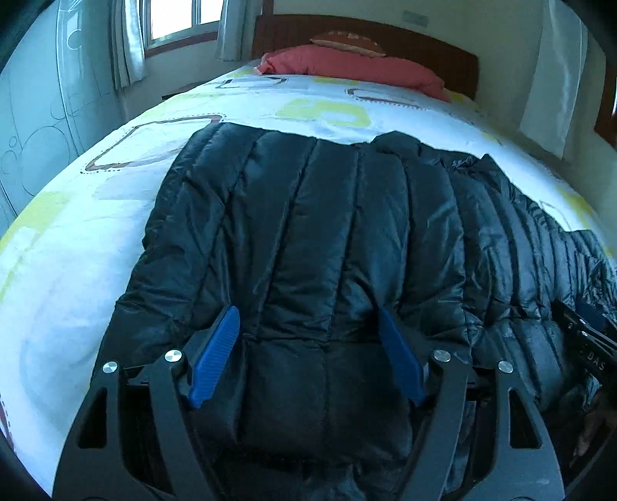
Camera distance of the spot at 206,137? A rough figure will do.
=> 0.16 meters.
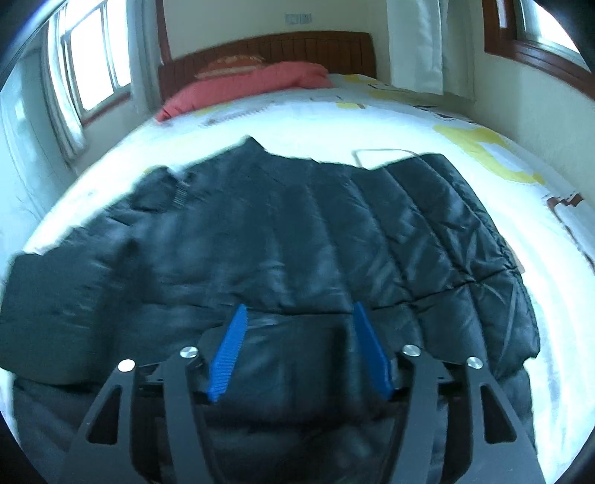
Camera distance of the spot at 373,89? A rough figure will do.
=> 0.80 meters.
